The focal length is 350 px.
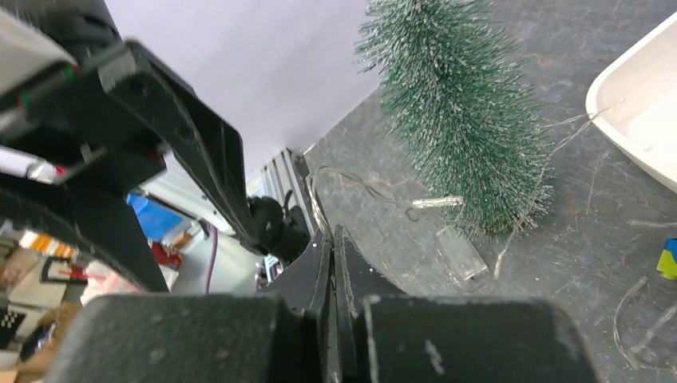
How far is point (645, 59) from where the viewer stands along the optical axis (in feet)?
1.20

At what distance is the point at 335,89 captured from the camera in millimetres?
813

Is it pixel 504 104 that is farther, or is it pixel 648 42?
pixel 648 42

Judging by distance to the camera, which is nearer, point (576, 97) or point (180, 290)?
point (576, 97)

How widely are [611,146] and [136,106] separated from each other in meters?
0.48

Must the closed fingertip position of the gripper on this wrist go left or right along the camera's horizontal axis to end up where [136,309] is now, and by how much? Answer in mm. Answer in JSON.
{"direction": "left", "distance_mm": 18}

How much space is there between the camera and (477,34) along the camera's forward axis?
0.23 m

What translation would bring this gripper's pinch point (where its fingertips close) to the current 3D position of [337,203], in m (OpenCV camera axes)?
(0.002, 0.004, 0.504)

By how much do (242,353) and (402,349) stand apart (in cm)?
1.4

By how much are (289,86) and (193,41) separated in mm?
211

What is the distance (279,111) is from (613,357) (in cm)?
71.6

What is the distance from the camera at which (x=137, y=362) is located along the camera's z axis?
3.0cm

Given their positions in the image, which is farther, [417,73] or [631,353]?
[631,353]

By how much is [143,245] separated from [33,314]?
3680mm

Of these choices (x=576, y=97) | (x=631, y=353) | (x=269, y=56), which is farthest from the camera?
(x=269, y=56)

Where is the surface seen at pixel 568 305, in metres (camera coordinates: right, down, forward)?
(0.239, 0.116, 0.354)

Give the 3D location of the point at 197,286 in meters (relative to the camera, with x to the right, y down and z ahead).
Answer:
(-0.320, 0.216, 0.790)

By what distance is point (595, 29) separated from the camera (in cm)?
49.7

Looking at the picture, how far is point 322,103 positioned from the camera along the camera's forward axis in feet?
2.71

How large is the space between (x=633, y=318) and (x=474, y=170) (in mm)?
205

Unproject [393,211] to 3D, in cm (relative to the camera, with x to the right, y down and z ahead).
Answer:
(9.1, 3.1, 56.0)

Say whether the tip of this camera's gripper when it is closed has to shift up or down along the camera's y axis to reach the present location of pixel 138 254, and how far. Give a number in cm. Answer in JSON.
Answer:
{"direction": "down", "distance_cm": 2.3}

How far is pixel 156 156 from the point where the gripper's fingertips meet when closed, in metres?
0.15

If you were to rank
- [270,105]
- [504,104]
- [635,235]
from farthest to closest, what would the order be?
[270,105]
[635,235]
[504,104]

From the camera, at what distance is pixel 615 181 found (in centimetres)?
38.3

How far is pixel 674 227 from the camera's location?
0.33 meters

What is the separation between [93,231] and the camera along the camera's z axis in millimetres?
199
